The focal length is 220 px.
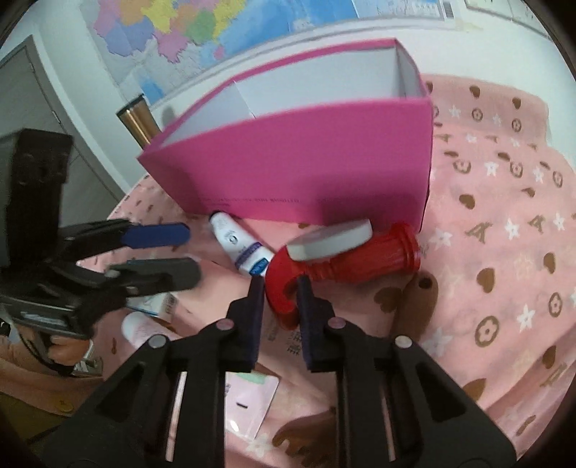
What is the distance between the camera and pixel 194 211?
0.265 meters

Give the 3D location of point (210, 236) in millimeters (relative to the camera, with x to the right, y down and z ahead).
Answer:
(-74, 10, 227)

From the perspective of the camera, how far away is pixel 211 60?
34.8 cm

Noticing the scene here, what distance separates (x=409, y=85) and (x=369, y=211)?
0.492 ft

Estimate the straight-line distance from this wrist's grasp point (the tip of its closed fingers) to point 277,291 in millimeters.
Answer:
23

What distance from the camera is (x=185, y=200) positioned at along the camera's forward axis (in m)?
0.248

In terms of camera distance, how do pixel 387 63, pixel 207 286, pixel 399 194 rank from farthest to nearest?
1. pixel 387 63
2. pixel 207 286
3. pixel 399 194

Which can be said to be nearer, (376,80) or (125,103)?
(376,80)

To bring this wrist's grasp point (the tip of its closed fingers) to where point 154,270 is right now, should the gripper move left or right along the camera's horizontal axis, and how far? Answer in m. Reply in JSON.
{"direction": "left", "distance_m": 0.062}

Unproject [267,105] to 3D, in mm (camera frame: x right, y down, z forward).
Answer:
(-22, -217, 355)

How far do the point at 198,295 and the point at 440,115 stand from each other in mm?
363

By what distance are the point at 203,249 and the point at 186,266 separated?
0.115 m

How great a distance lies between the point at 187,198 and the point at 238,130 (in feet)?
0.464

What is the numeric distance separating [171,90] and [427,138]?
60.8 centimetres

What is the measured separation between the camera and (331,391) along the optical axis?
9.6 centimetres

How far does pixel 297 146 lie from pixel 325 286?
3.67 inches

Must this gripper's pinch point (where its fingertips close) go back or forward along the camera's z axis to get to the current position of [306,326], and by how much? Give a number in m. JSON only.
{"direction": "back", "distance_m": 0.051}

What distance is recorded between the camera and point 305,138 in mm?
116

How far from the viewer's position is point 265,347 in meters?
0.117

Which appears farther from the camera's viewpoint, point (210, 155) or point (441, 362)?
point (210, 155)

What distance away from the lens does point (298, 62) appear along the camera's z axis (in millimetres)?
267

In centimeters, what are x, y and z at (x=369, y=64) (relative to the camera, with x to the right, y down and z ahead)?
(12.4, -22.4, 22.7)

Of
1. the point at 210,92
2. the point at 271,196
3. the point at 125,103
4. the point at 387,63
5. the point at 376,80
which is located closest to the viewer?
the point at 271,196

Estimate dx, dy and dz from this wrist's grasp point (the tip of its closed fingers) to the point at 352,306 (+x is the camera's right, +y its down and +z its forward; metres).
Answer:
(0.045, 0.014, 0.002)

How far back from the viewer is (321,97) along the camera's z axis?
30.3cm

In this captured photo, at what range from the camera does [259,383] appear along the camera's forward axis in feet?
0.355

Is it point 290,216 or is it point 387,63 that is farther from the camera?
point 387,63
